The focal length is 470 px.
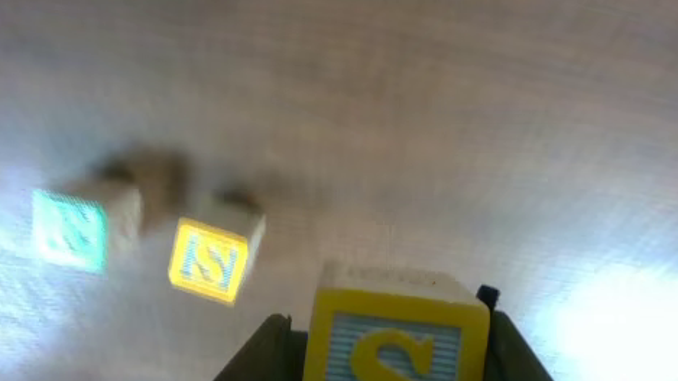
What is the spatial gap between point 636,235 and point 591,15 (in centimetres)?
10.4

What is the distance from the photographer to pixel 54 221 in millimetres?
204

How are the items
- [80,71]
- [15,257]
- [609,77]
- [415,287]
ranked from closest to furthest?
[415,287] < [609,77] < [80,71] < [15,257]

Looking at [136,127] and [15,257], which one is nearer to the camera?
[136,127]

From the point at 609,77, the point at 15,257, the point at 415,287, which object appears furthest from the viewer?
the point at 15,257

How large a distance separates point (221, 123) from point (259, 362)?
6.29 inches

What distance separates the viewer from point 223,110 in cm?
21.2

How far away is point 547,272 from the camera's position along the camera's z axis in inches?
8.77

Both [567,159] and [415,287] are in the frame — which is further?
[567,159]

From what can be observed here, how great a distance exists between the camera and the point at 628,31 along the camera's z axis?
0.607 feet

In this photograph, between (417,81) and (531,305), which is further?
(531,305)

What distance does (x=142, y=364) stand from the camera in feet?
0.861

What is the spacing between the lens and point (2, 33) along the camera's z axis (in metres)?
0.210

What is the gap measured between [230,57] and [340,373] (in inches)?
6.36

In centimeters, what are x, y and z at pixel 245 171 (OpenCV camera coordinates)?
(-4.3, -0.9, 22.1)

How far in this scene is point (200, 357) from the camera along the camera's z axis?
25.7 cm

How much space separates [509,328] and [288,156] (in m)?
0.150

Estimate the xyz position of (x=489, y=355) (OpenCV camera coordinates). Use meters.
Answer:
(0.024, 0.027, 0.076)

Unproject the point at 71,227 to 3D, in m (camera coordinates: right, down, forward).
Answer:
(-0.113, 0.015, 0.204)

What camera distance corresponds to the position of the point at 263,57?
7.98 inches

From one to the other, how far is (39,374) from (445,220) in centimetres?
24.0

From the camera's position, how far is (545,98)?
0.646 ft

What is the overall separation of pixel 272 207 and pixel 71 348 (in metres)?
0.143
